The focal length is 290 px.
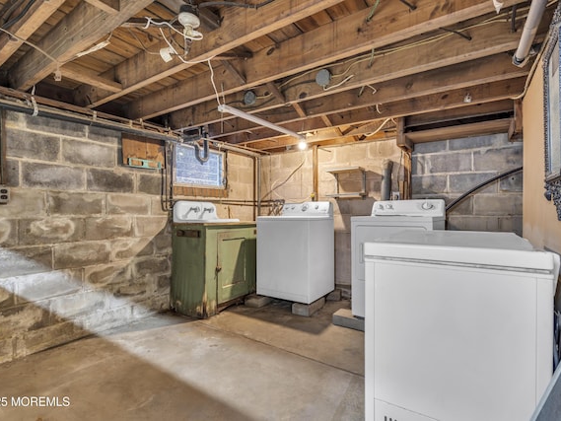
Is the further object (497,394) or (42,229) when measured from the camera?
(42,229)

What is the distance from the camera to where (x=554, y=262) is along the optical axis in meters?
0.82

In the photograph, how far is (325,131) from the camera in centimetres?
350

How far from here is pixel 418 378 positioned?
995 millimetres

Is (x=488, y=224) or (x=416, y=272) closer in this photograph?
(x=416, y=272)

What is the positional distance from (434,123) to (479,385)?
2.59 metres

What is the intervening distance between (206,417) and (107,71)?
8.03 ft

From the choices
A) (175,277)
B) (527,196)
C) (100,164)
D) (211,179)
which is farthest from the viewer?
(211,179)

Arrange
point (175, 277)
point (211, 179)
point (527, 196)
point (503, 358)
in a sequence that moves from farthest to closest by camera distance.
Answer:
point (211, 179)
point (175, 277)
point (527, 196)
point (503, 358)

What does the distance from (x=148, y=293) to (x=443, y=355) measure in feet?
9.26

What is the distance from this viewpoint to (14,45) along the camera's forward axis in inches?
64.1

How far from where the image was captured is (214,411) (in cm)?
160

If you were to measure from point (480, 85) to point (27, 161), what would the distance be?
11.6 ft

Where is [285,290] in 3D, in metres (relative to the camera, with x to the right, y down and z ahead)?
(0.05, 0.84, 3.05)

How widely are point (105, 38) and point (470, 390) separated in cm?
250

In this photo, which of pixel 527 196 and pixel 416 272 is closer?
pixel 416 272

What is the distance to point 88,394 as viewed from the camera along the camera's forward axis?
175cm

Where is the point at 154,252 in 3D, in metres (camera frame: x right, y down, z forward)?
(-1.32, 0.44, 3.06)

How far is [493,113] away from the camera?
2562 mm

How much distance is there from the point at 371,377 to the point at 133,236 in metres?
2.57

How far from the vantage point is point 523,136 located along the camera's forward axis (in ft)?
7.48

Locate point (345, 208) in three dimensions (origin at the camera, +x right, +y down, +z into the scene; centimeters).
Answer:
(80, -2, 355)

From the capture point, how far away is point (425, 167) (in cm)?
302
